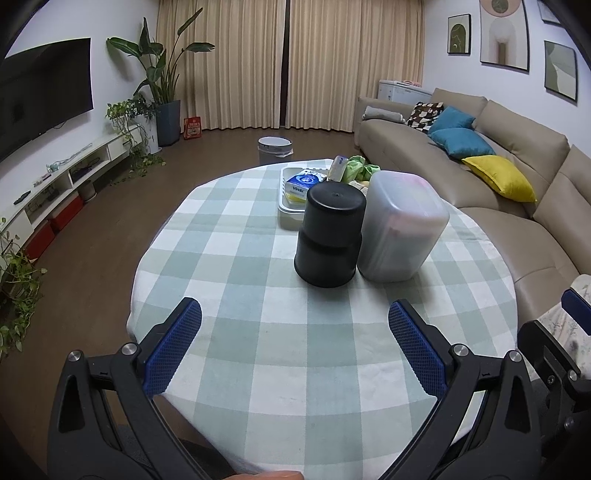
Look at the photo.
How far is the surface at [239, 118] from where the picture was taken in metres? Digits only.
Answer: 2.68
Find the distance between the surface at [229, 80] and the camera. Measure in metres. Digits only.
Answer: 2.34
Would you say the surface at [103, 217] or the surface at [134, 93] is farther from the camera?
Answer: surface at [134, 93]
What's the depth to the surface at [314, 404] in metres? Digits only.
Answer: 0.17
